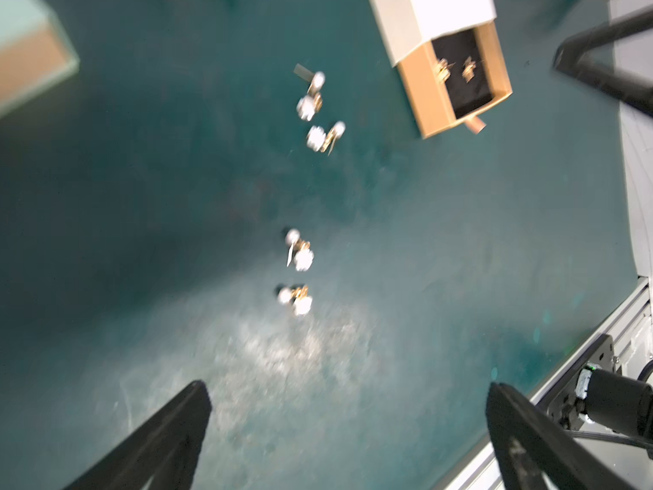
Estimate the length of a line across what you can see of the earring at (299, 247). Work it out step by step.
Physical size: about 2.3 cm
Endpoints: (299, 232), (300, 270)
Size in pixels = sqrt((300 - 299)^2 + (270 - 232)^2) = 38 px
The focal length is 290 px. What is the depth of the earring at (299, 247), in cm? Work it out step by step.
Distance from the camera = focal length * physical size / size in pixels = 290 * 2.3 / 38 = 17.6 cm
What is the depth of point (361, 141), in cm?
21.0
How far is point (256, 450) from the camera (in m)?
0.170
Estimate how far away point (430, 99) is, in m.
0.218
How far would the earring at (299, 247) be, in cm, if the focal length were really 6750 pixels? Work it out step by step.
Distance from the camera = focal length * physical size / size in pixels = 6750 * 2.3 / 38 = 408.6 cm
